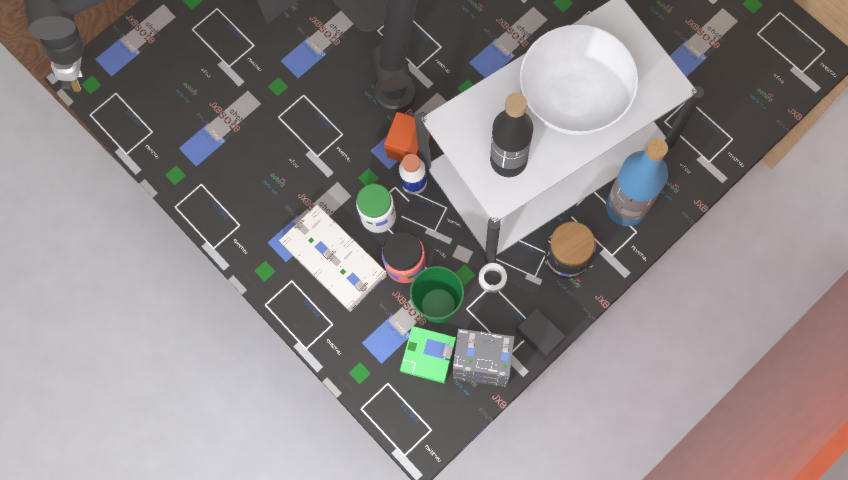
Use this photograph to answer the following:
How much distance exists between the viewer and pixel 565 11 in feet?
6.342

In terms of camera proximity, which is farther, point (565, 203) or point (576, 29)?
point (565, 203)

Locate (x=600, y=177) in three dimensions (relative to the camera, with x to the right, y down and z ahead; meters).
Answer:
(0.321, -0.114, 1.835)

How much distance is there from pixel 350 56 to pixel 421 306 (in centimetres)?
50.9

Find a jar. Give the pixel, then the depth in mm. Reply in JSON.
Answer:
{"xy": [570, 250], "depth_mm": 1701}

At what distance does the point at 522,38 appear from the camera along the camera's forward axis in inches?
75.66

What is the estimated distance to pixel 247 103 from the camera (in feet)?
6.258

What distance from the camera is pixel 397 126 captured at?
180.6cm

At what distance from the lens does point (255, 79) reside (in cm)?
192.0

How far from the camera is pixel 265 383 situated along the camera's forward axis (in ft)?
7.795

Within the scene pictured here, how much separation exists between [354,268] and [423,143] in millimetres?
255

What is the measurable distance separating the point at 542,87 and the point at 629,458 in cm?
104.0

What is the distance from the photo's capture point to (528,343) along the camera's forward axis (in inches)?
69.03

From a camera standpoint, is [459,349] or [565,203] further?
[565,203]

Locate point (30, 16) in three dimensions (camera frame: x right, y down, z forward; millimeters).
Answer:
(-513, -292, 1314)

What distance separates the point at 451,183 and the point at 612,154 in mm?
300

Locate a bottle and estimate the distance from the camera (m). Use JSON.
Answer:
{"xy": [638, 184], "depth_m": 1.623}

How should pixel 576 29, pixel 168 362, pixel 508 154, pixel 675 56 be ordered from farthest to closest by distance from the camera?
pixel 168 362 > pixel 675 56 > pixel 576 29 > pixel 508 154

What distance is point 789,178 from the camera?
96.86 inches
